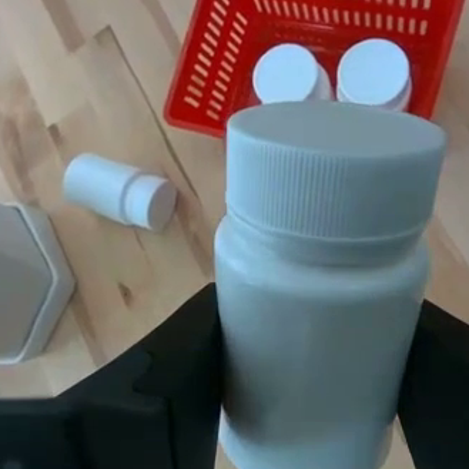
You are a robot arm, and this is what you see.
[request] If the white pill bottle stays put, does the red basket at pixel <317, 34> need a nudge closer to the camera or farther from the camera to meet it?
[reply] closer
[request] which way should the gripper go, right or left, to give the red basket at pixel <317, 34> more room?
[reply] left
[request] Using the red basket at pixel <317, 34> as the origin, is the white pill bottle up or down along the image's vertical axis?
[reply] down
